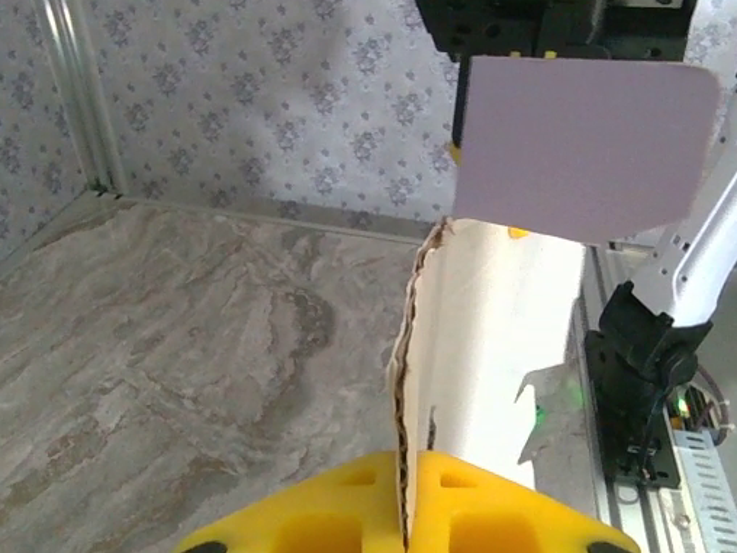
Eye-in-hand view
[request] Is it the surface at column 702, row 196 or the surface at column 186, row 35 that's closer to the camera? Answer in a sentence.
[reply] In this photo, of the surface at column 702, row 196 and the surface at column 186, row 35, the one closer to the camera is the surface at column 702, row 196.
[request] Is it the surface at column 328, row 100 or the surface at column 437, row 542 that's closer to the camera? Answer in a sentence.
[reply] In this photo, of the surface at column 328, row 100 and the surface at column 437, row 542, the one closer to the camera is the surface at column 437, row 542.
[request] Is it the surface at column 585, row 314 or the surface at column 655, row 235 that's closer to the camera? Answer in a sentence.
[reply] In this photo, of the surface at column 585, row 314 and the surface at column 655, row 235, the one closer to the camera is the surface at column 585, row 314.
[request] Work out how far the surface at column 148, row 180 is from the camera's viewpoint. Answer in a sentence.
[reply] From where the picture was taken, the surface at column 148, row 180 is about 94.3cm away.
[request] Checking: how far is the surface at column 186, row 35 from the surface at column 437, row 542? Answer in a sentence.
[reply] The estimated distance from the surface at column 437, row 542 to the surface at column 186, row 35 is 83.8cm.
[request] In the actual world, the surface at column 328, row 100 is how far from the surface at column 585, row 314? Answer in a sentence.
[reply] The Euclidean distance from the surface at column 328, row 100 to the surface at column 585, row 314 measures 45.0cm.
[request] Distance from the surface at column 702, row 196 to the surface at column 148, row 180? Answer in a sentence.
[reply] The surface at column 148, row 180 and the surface at column 702, row 196 are 80.9cm apart.
